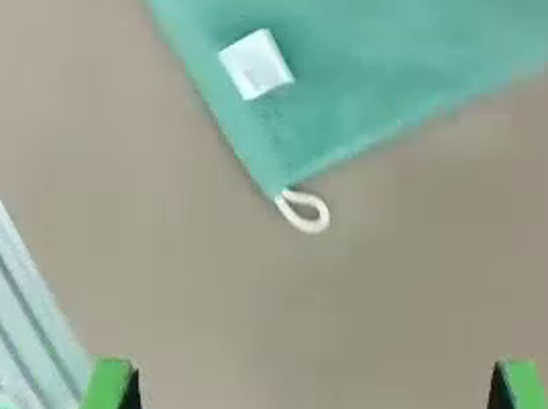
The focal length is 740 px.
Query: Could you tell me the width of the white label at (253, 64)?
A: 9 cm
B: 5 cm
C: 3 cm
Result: C: 3 cm
